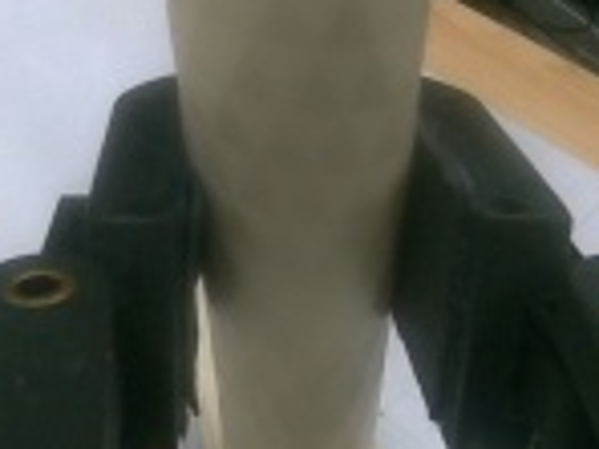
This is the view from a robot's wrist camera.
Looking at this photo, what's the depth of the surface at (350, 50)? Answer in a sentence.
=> Measured from the camera, the surface at (350, 50) is 2.9in away.
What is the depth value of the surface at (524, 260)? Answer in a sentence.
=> The distance from the camera to the surface at (524, 260) is 3.1in.
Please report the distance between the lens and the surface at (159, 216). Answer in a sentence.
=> In camera coordinates, the surface at (159, 216) has a depth of 3.0in.
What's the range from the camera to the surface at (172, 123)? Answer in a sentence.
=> The photo places the surface at (172, 123) at a depth of 3.7in.
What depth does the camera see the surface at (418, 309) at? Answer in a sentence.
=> The camera is separated from the surface at (418, 309) by 3.6in.
